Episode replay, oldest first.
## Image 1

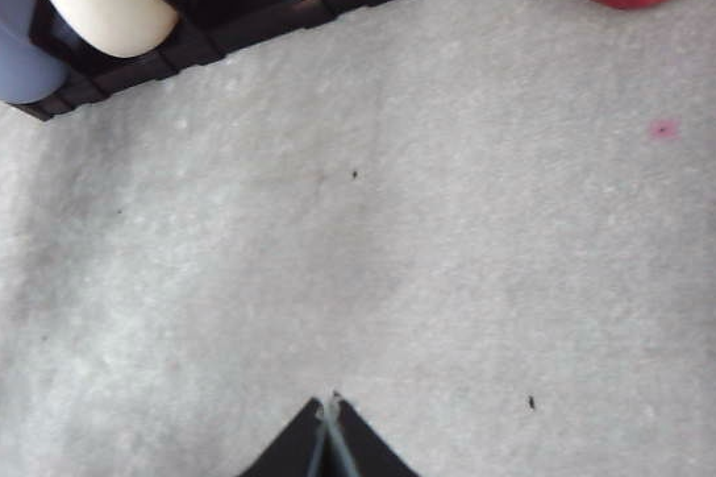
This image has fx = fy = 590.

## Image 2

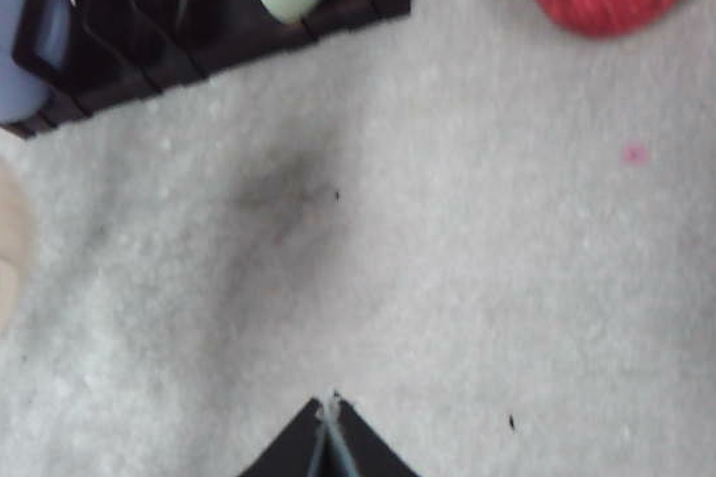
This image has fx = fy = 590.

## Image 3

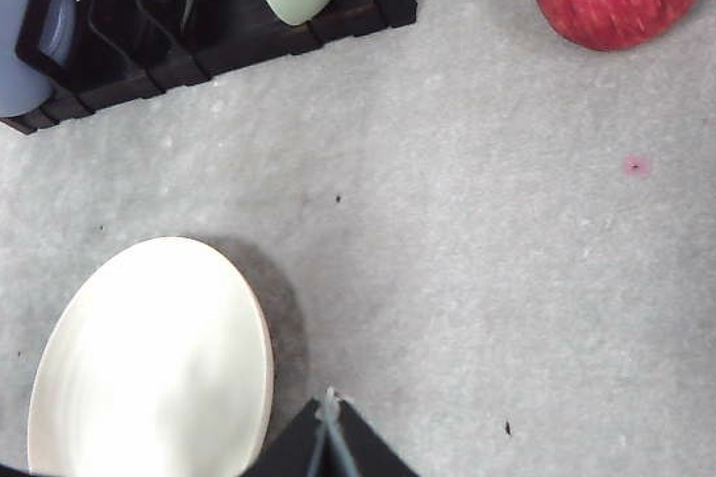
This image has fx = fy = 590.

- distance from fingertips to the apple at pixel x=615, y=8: 9.2 inches
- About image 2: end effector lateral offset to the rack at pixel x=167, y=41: left by 4.7 inches
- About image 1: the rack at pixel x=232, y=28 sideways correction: left by 2.8 inches
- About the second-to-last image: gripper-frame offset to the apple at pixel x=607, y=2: right by 4.6 inches, up by 3.8 inches and forward by 7.1 inches
